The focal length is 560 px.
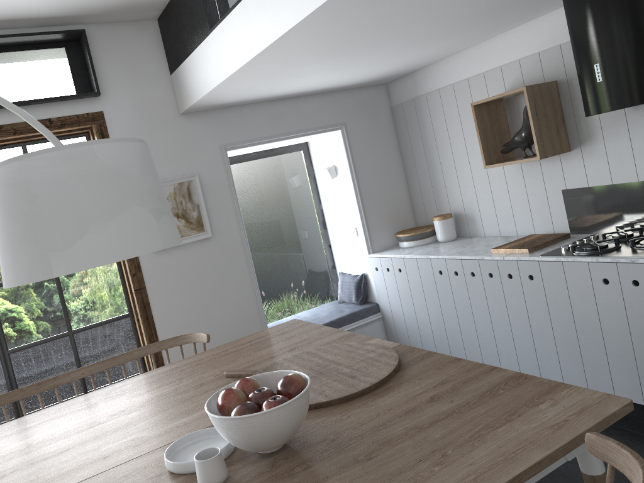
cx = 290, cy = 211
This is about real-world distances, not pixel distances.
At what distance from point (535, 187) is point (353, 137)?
153cm

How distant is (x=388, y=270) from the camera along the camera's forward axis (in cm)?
478

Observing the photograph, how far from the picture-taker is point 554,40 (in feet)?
11.3

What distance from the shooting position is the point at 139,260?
12.6ft

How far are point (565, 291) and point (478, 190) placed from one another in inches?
51.1

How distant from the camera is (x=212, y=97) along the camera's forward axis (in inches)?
144

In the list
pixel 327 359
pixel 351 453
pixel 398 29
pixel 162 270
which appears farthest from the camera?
pixel 162 270

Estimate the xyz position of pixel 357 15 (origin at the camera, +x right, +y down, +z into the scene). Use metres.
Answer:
(0.30, -0.88, 2.49)

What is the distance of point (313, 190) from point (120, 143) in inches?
153

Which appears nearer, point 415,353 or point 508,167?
point 415,353

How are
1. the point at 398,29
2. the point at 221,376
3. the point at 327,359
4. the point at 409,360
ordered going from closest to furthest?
the point at 409,360
the point at 327,359
the point at 221,376
the point at 398,29

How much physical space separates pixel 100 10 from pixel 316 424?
9.87ft

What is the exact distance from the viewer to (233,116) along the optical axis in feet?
13.8

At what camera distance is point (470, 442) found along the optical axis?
139 cm

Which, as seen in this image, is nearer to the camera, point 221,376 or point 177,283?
point 221,376

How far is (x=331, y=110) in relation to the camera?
461cm

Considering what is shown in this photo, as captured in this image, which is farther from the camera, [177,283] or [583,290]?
[177,283]

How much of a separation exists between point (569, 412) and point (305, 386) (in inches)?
27.7

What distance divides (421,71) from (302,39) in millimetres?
2078

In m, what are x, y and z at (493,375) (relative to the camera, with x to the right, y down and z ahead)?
(0.64, 0.52, 1.75)

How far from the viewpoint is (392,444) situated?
1474mm

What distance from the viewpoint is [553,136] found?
343cm

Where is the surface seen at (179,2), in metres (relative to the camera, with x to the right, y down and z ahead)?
(-0.71, -1.33, 3.54)
